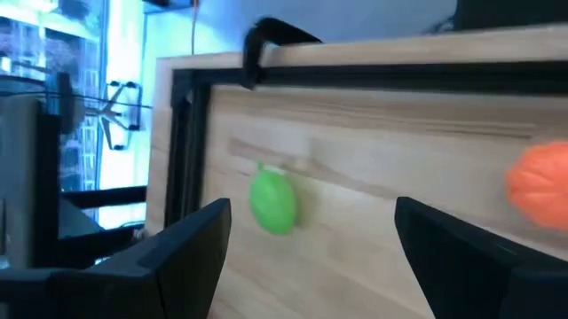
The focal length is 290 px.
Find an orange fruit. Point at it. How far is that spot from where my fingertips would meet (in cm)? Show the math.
Where the fingertips would meet: pixel (317, 210), depth ~ 10.9 cm
Orange fruit: pixel (537, 188), depth ~ 16.4 cm
Forward = object depth - fingertip depth = 16.4 - 10.9 = 5.5 cm
Right of the fingertips ~ 13.2 cm
Down from the fingertips ~ -0.3 cm
Total distance = sqrt(forward**2 + right**2 + down**2) = sqrt(5.5**2 + 13.2**2 + (-0.3)**2) = 14.3 cm
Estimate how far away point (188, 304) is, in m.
0.073
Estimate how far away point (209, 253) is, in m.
0.085
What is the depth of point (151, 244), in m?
0.069
